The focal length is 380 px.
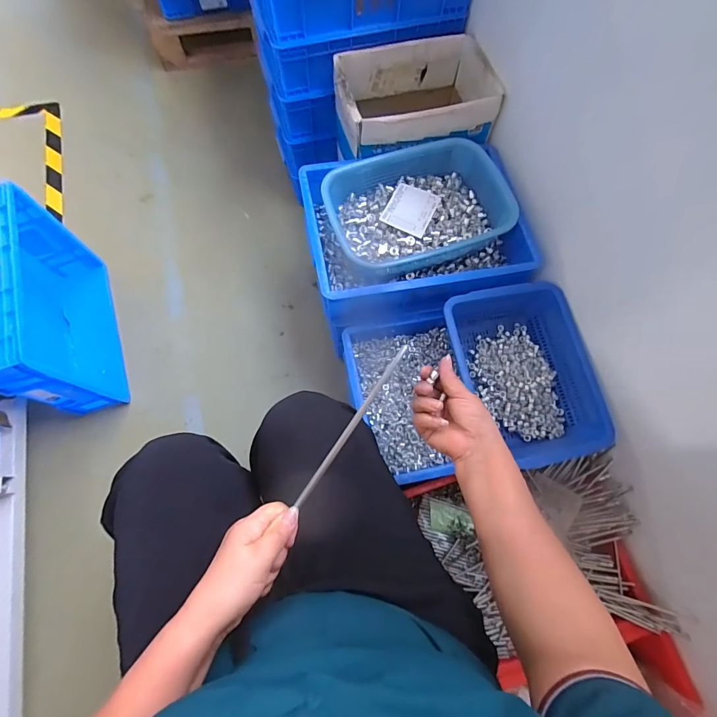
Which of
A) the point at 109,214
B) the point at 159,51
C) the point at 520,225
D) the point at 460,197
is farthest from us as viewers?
the point at 159,51

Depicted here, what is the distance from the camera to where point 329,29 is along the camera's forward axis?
0.73m

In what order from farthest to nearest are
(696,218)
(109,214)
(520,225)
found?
1. (109,214)
2. (520,225)
3. (696,218)

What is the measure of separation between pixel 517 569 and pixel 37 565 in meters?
0.93

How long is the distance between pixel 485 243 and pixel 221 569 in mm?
706

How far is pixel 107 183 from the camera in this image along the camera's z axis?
1.12 meters

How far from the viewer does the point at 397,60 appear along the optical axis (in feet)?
2.61

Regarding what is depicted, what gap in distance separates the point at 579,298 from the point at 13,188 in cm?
110.2

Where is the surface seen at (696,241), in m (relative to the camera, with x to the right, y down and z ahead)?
(0.464, -0.160, 0.521)

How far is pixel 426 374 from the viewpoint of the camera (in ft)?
1.57

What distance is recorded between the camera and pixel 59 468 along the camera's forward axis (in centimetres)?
82.9

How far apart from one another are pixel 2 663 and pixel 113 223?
100.7 centimetres

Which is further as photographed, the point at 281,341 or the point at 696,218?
the point at 281,341

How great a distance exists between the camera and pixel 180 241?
3.248ft

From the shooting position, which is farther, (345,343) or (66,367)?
(66,367)

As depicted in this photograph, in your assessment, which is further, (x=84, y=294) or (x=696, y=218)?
(x=84, y=294)

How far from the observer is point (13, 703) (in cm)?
61.7

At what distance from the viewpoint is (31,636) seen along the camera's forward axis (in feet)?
2.46

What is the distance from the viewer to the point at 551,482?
721 mm

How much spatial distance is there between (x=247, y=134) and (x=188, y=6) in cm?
36.7

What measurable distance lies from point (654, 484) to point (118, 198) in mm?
1448

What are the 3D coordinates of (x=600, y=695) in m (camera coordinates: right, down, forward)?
(0.158, 0.220, 0.248)

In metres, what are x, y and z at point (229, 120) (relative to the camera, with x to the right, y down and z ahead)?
(-0.438, -0.809, 1.293)
